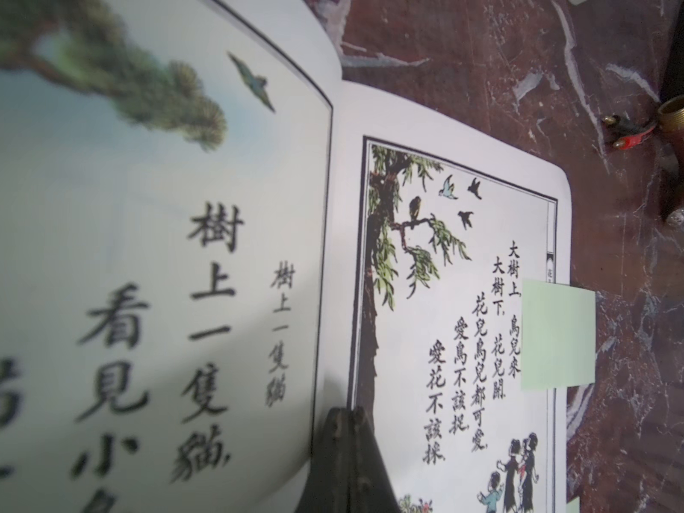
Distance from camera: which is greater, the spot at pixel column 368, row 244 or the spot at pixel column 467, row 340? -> spot at pixel column 467, row 340
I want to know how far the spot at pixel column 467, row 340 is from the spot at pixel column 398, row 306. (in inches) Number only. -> 1.6
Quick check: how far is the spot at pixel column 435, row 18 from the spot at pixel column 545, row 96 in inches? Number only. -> 3.5
